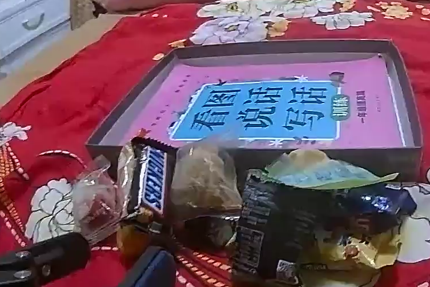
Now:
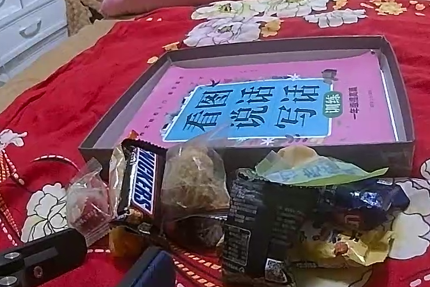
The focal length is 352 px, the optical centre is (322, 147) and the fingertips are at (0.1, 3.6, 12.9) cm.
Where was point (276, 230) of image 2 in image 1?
[288, 232]
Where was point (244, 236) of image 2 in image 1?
[256, 238]
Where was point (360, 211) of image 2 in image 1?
[371, 215]
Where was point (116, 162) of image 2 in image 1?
[125, 160]
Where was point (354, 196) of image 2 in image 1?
[365, 200]
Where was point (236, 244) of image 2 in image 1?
[248, 246]
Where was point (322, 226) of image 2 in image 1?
[333, 229]
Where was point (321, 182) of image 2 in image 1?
[333, 186]
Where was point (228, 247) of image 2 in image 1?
[240, 249]
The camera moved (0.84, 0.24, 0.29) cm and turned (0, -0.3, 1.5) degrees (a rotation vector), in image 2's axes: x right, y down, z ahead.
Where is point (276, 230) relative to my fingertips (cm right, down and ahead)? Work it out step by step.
Same point in image 1: (288, 232)
Lens distortion: small
With the camera's turn undone = (288, 232) rotated by (0, 0.3, -1.5) degrees = (292, 233)
Parallax in x = 292 − 276 = 16 px
Pixels from centre = 292 − 322 = -30 px
Depth = (focal length × move right − pixels from centre × move ahead) ÷ parallax = (352 × 0.84 − (-30) × 0.29) ÷ 16 = (295.68 − (-8.7)) ÷ 16 = 304.38 ÷ 16 = 19.0 cm
Right of the camera = (x − centre x) × depth ÷ focal length = (276 − 322) × 19.0 ÷ 352 = -2.5 cm
Down from the camera = (y − centre y) × depth ÷ focal length = (230 − 147) × 19.0 ÷ 352 = 4.5 cm
From the fingertips = (right, down, depth) − fingertips = (-2.5, 4.5, 19.0) − (0.1, 3.6, 12.9) = (-2.6, 0.9, 6.1) cm
Is that point where the fingertips would close? no
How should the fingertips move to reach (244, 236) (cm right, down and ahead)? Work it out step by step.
Same point in image 1: (256, 238)
Lens distortion: too large to triangulate
Depth by eye ≈ 19.0 cm
Right of the camera ≈ -4.4 cm
Down from the camera ≈ 5.0 cm
From the fingertips = (right, down, depth) − fingertips = (-4.4, 5.0, 19.0) − (0.1, 3.6, 12.9) = (-4.5, 1.4, 6.1) cm
Is that point where the fingertips would close? no
